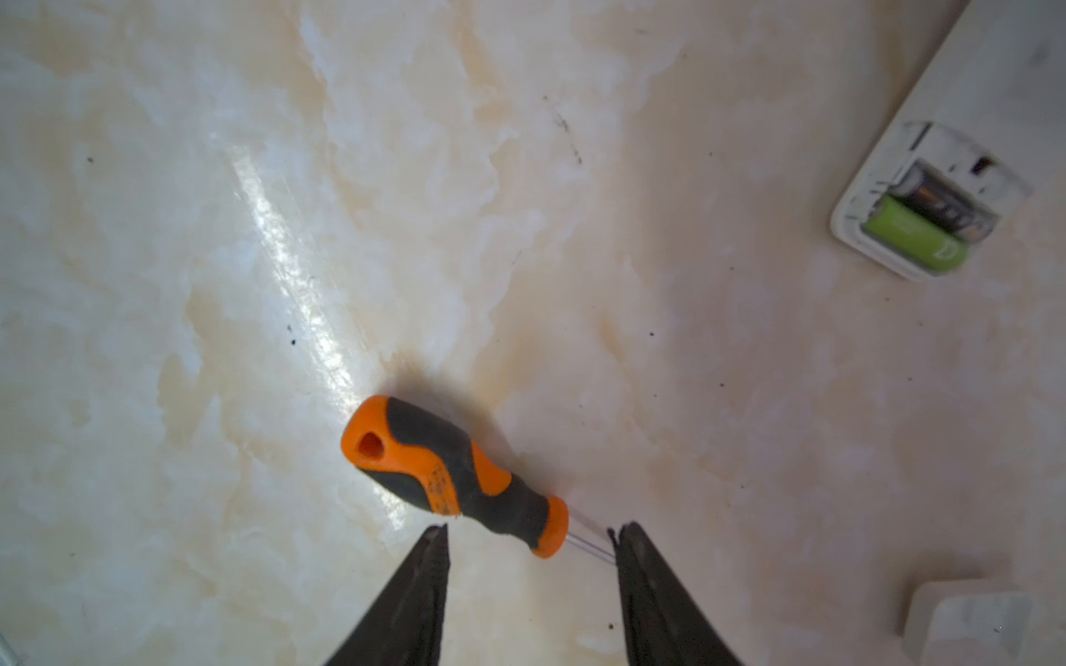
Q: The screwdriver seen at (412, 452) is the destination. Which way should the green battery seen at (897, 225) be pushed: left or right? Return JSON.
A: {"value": "left"}
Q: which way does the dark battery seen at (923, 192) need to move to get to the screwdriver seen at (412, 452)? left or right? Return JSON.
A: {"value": "left"}
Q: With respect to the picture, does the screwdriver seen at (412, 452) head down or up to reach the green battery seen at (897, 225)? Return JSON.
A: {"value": "up"}
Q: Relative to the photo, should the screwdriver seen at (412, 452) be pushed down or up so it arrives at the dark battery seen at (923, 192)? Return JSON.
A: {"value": "up"}
